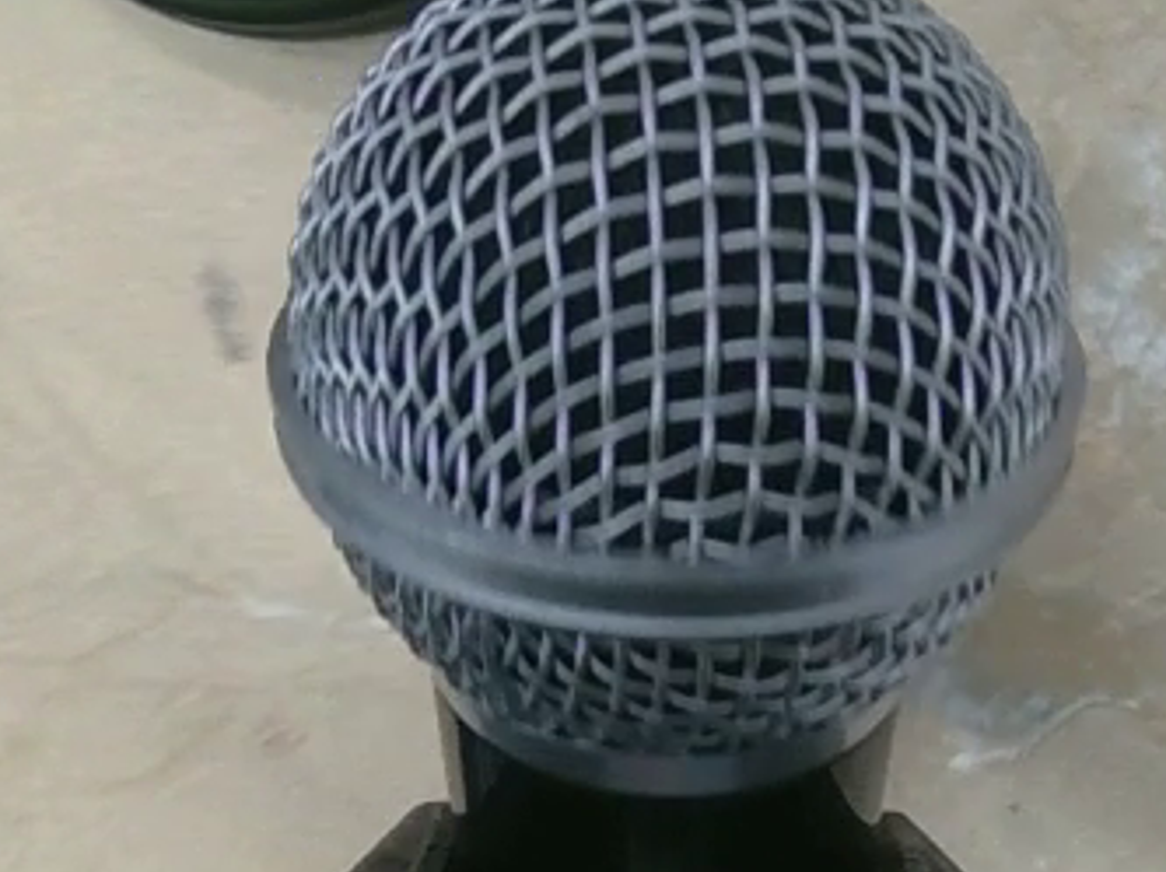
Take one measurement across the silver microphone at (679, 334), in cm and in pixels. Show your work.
True span ≈ 5.7 cm
Endpoints: (409, 647), (945, 26)
Span in the image = √((945 − 409)² + (647 − 26)²) = 820 px
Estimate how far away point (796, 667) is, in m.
0.103
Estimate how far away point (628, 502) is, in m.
0.096
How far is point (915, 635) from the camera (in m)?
0.107
